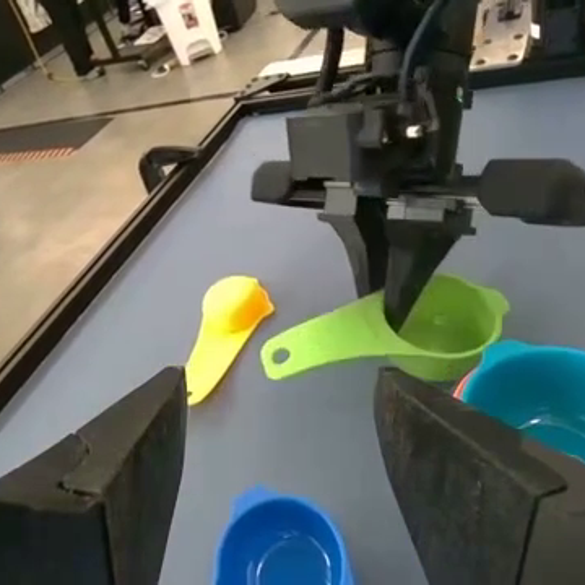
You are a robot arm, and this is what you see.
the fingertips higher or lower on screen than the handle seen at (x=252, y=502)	Higher.
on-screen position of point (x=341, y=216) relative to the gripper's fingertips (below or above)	Above.
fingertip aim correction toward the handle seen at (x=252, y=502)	1 mm left; 123 mm down.
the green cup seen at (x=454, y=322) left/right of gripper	Right.
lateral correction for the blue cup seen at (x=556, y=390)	Right.
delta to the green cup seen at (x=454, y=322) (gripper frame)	119 mm right; 64 mm down; 190 mm forward.
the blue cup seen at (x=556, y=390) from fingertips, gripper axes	131 mm right; 61 mm down; 105 mm forward.
